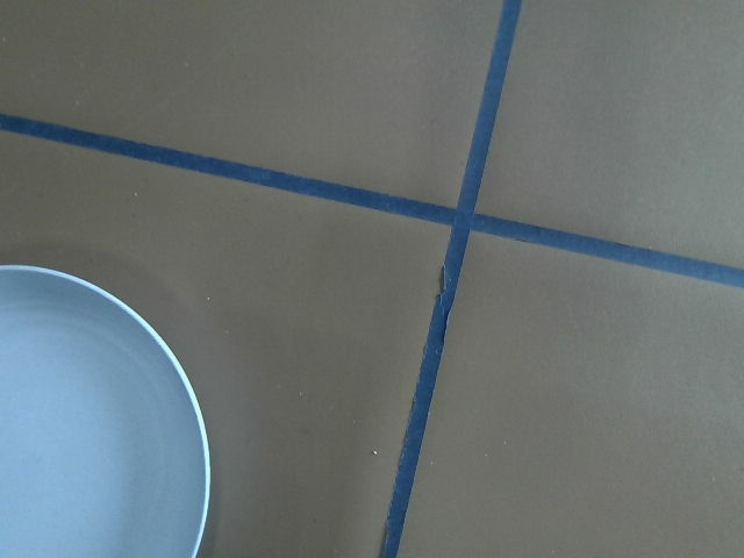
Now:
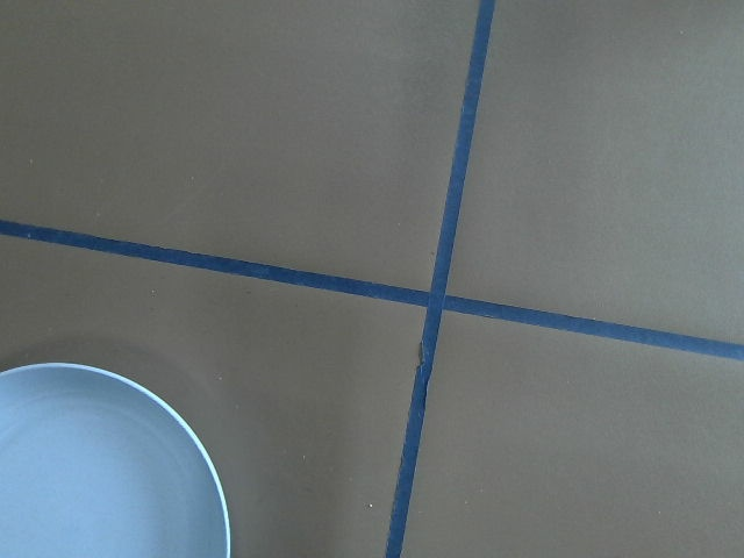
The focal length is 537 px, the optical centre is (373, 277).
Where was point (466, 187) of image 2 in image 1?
[506, 87]
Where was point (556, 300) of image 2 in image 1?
[606, 224]
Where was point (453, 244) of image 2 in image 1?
[487, 154]
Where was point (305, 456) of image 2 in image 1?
[302, 391]
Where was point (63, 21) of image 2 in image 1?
out of view
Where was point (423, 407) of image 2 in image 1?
[442, 342]
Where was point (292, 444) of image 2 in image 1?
[288, 377]
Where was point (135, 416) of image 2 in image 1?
[109, 335]
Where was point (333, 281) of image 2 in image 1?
[343, 192]
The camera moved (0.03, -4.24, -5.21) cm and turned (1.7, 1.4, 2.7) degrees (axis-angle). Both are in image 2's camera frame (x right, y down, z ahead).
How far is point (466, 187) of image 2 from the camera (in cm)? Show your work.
Match in image 1: (506, 87)
Lens distortion: small
Corrected for the turn = (506, 87) rotated by (-1.7, -1.4, -2.7) degrees = (482, 100)
Shift in y = 100 - 187 = -87 px
Pixels from centre = 100 - 277 = -177 px
Depth = (focal length × move down - pixels from centre × move ahead) / shift = (537 × (-4.24) - (-177) × (-5.21)) / (-87) = (-2276.88 - 922.17) / (-87) = -3199.05 / (-87) = 36.8 cm
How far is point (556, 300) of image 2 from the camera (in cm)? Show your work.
Match in image 1: (606, 224)
Lens distortion: small
Corrected for the turn = (606, 224) rotated by (-1.7, -1.4, -2.7) degrees = (588, 230)
Shift in y = 230 - 300 = -70 px
Pixels from centre = 230 - 277 = -47 px
Depth = (focal length × move down - pixels from centre × move ahead) / shift = (537 × (-4.24) - (-47) × (-5.21)) / (-70) = (-2276.88 - 244.87) / (-70) = -2521.75 / (-70) = 36.0 cm
